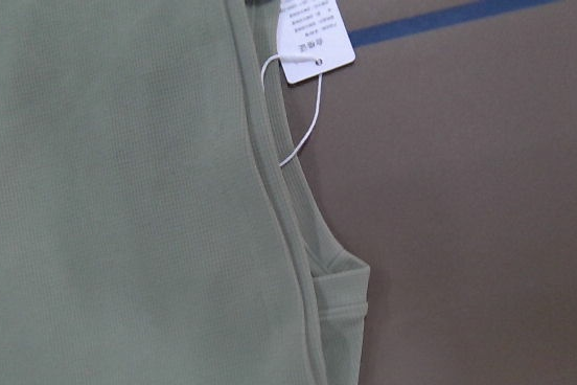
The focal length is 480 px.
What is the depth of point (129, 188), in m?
0.28
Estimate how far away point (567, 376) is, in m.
0.26
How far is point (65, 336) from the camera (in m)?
0.28
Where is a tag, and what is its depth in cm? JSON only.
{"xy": [309, 30], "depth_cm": 27.1}
